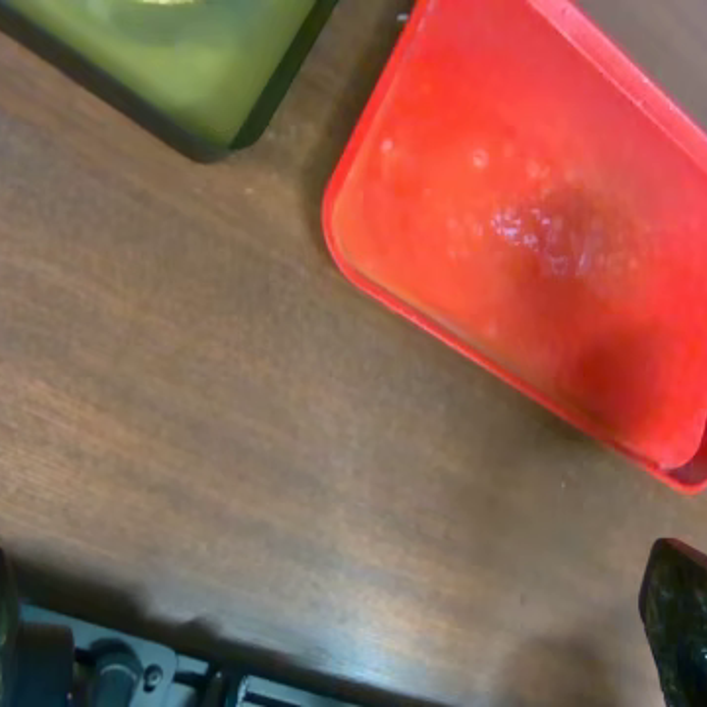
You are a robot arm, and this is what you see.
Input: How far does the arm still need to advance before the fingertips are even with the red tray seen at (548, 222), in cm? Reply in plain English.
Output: To be level with the red tray seen at (548, 222), the gripper must still advance 40.7cm.
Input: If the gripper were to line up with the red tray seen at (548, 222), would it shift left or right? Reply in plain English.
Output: Compared with the jaws, the red tray seen at (548, 222) is off to the right.
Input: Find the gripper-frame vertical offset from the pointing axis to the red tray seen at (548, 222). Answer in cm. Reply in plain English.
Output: For the arm to point straight at the red tray seen at (548, 222), its up/down shift in the gripper's own frame is 5.0cm down.
